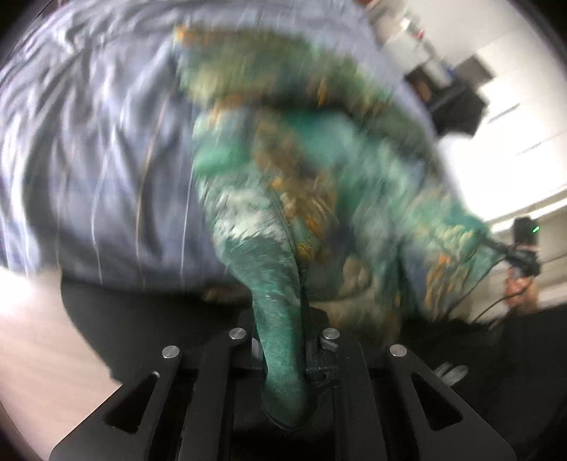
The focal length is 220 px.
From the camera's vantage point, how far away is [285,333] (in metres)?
0.081

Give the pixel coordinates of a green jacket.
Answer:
(319,170)

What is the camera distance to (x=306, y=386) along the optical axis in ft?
0.226

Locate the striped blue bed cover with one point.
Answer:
(88, 141)

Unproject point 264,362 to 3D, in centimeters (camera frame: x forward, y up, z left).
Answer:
(7.4, -4.9, 0.7)

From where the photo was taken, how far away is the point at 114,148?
15.0 cm

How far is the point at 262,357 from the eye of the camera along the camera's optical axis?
7.5cm

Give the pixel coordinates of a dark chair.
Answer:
(457, 103)

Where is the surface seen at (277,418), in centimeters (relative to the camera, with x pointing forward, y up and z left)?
(6.1, -6.9, 0.2)

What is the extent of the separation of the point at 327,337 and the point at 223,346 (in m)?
0.041

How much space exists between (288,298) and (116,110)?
0.250 metres

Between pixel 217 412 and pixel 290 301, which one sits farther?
pixel 290 301

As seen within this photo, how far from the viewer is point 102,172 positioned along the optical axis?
145mm

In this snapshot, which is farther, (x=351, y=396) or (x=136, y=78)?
(x=136, y=78)

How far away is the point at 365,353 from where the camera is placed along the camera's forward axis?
0.072 metres

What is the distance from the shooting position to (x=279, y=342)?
0.258ft

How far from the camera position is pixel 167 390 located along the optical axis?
0.154 feet

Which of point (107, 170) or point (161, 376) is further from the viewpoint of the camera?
point (107, 170)

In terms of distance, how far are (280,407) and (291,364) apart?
0.018m

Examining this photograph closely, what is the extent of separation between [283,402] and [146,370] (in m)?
0.051
